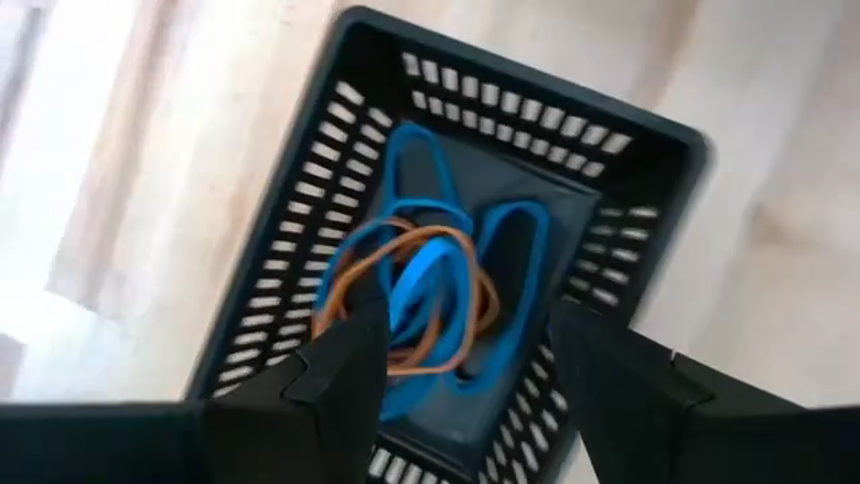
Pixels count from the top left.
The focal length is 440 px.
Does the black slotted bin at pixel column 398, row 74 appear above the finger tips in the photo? yes
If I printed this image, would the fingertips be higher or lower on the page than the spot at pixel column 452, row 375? higher
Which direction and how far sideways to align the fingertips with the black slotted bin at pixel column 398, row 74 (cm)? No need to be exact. left: 2
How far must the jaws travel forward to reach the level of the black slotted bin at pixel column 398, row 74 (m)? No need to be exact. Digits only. 0.06
